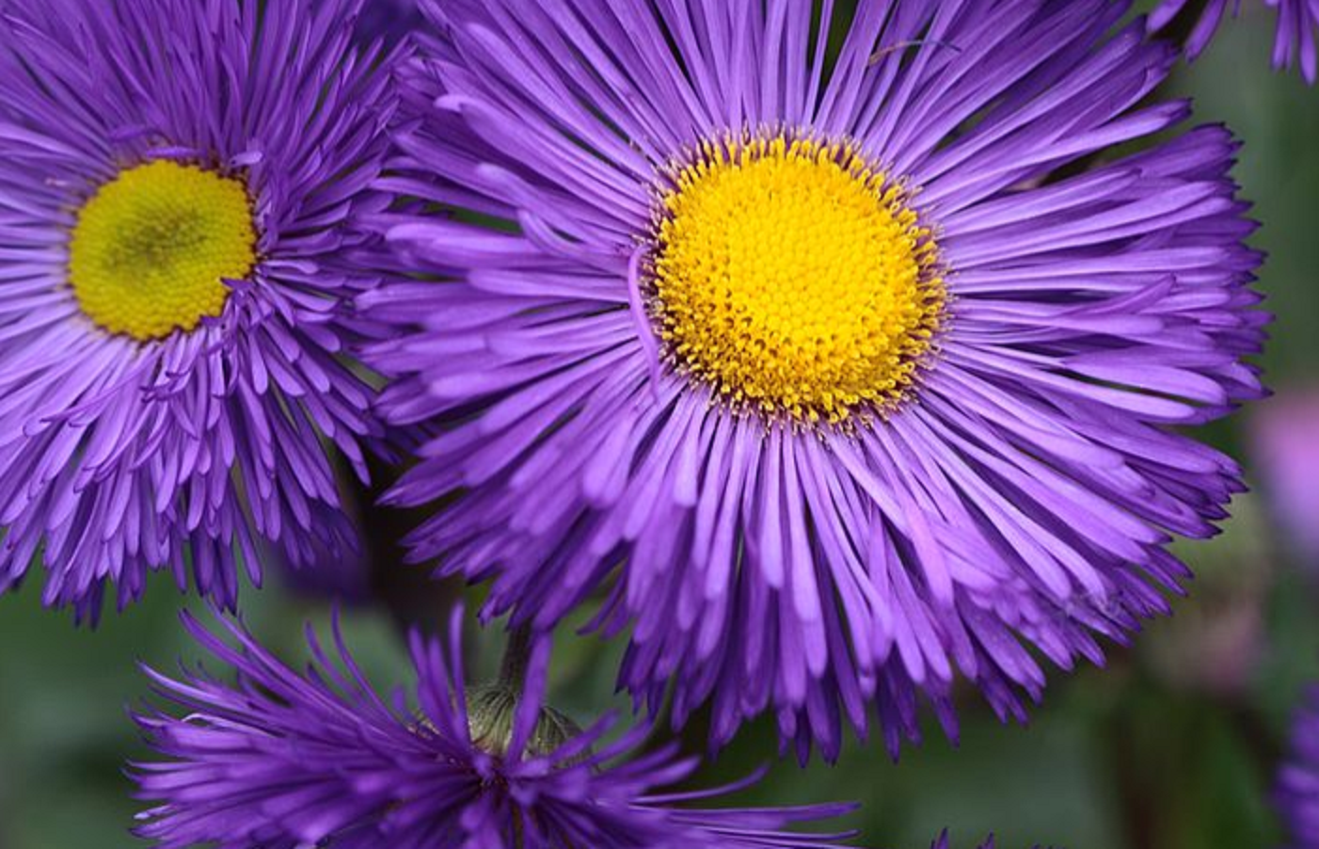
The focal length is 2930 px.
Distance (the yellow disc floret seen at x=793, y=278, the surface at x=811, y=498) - 0.011 m.
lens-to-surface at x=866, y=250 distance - 0.144 m.
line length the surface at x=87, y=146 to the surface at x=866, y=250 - 0.039 m.
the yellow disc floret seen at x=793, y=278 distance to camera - 0.141 m.
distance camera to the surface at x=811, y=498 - 0.139 m.
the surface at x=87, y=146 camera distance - 0.144 m.
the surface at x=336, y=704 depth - 0.125 m.
